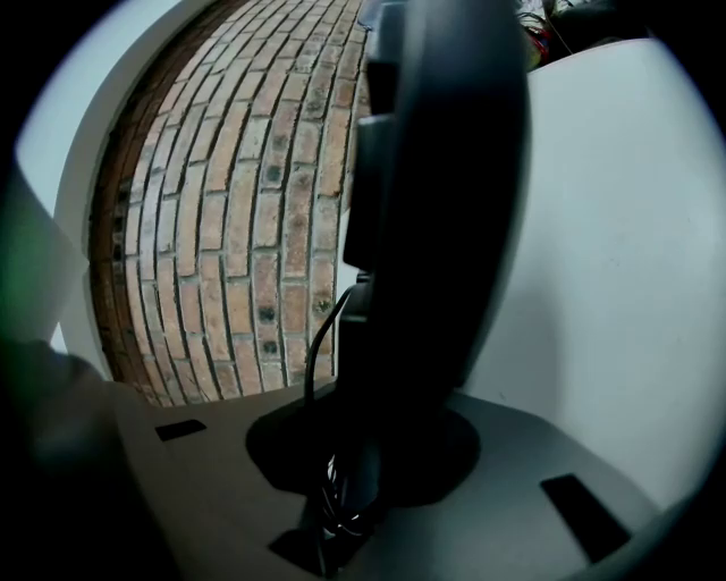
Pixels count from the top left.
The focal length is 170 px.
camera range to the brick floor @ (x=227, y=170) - 25.9 centimeters
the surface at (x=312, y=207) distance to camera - 33.3 centimeters
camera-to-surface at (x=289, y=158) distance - 29.7 centimeters
